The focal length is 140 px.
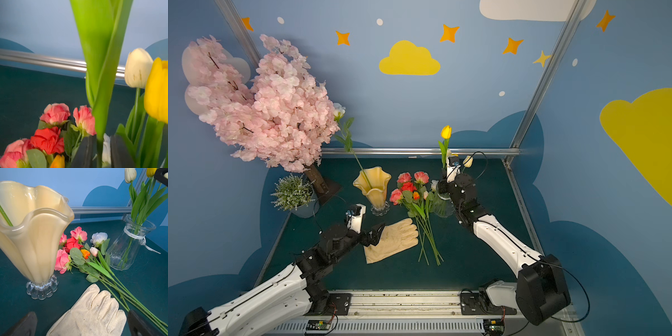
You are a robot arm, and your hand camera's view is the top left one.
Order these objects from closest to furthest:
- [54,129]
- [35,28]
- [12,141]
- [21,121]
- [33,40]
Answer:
[54,129]
[12,141]
[21,121]
[35,28]
[33,40]

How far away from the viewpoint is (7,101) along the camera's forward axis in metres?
0.536

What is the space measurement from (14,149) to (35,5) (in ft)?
1.272

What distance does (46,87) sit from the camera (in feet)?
1.861

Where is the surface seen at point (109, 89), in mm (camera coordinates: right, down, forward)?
(17, 3, 90)

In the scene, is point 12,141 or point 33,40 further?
point 33,40

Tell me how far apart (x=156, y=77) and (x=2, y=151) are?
0.442 metres

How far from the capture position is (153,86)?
10.1 centimetres

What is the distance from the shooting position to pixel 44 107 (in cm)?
50.2

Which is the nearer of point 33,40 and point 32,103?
point 32,103

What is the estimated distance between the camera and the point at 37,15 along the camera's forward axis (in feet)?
1.567

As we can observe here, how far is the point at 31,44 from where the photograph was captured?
1.875 feet

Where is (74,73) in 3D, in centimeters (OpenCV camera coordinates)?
(-3.6, -4.5, 58.5)

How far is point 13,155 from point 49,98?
0.209 metres

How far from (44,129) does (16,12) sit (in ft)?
1.276

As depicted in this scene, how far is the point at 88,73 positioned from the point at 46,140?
299 millimetres

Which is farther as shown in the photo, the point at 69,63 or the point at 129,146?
the point at 69,63

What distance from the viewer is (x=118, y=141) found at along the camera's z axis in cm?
8.6

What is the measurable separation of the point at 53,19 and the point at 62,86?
9.04 inches

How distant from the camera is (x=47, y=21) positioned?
0.481 metres

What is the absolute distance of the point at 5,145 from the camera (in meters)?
0.424

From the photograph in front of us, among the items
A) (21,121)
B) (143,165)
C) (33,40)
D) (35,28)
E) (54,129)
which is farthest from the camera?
(33,40)

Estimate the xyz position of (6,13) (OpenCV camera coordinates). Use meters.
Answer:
(-0.276, -0.239, 0.515)
